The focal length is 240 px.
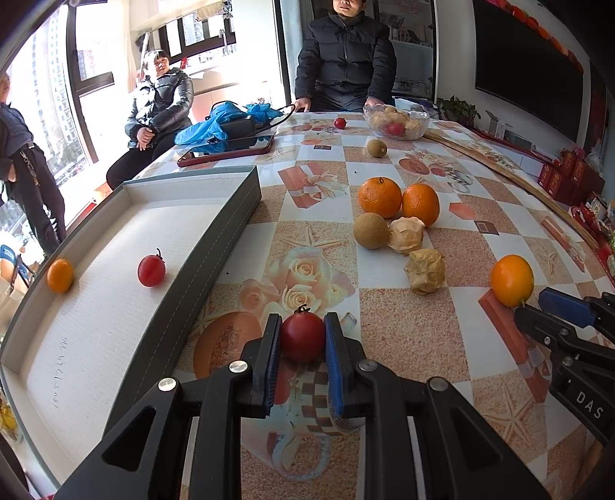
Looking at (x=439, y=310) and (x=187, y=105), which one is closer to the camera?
(x=439, y=310)

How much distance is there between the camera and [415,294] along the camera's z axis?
138 mm

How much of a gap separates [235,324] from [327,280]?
0.06 meters

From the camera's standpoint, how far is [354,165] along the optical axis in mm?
269

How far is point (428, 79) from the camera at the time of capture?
123.1 cm

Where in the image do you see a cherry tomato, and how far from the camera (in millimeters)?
[303,337], 106 millimeters

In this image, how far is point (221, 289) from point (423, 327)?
5.12 inches

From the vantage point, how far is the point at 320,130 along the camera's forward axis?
0.39 meters

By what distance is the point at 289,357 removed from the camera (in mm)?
113

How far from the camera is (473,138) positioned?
1.253ft

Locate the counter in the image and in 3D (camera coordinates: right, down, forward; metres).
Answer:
(404, 308), at (0.062, 0.027, 0.132)

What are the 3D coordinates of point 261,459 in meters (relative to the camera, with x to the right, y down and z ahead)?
(-0.018, 0.089, 0.079)

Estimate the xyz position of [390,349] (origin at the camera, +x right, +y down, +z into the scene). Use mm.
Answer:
(48, 47, 115)

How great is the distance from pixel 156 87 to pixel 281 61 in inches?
31.32

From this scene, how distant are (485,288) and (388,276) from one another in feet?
0.26

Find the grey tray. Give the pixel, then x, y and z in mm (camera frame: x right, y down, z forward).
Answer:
[231,215], at (-52, -34, 166)

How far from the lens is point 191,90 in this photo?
1087mm

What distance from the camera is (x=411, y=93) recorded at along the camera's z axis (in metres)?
1.38

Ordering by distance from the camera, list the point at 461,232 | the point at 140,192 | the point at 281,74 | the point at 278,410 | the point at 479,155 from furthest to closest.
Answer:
the point at 281,74, the point at 479,155, the point at 140,192, the point at 461,232, the point at 278,410

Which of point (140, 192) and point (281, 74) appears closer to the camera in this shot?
point (140, 192)
